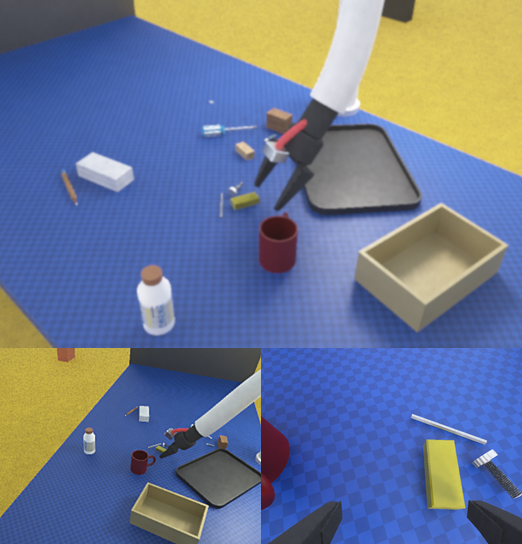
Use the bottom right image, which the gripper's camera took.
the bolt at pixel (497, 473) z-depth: 12.1 centimeters
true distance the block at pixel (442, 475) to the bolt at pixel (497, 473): 4.5 centimeters
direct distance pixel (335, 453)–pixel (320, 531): 8.5 centimeters
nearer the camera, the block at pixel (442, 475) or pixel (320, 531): pixel (320, 531)
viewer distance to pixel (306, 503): 11.8 centimeters
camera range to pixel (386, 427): 15.4 centimeters
